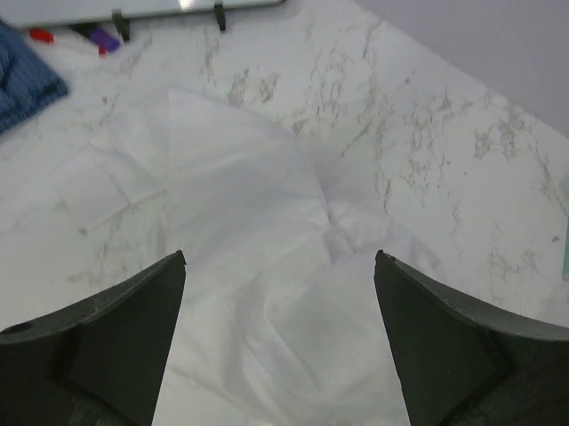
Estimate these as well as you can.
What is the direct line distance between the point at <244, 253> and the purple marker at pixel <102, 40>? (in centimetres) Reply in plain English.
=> The direct distance between the point at <244, 253> and the purple marker at pixel <102, 40> works out to 39.4 cm.
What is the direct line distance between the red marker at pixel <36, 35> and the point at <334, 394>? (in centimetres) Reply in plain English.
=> The direct distance between the red marker at pixel <36, 35> and the point at <334, 394> works out to 60.0 cm.
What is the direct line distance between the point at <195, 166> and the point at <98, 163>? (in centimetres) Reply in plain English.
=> The direct distance between the point at <195, 166> and the point at <98, 163> works out to 12.1 cm.
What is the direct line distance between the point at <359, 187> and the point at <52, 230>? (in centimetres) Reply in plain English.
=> The direct distance between the point at <359, 187> and the point at <52, 230> works out to 37.6 cm.
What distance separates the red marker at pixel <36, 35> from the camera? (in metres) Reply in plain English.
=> Along the camera's viewing axis, the red marker at pixel <36, 35> is 0.489 m out.
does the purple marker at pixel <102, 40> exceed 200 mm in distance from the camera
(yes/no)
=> Yes.
